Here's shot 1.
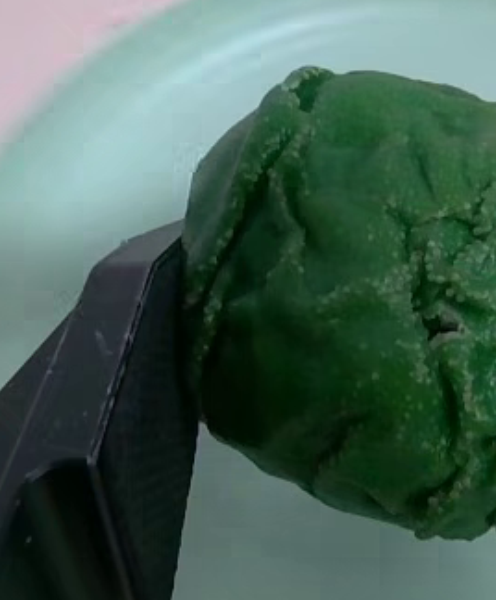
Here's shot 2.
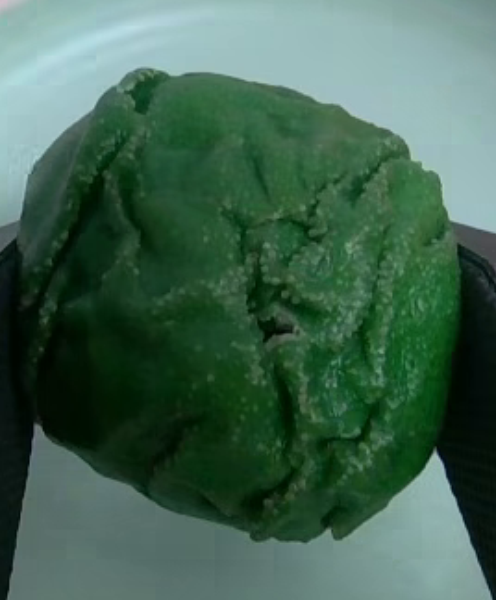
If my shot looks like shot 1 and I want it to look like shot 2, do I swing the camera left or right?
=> Right.
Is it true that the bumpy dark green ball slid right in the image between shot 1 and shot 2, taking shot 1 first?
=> No.
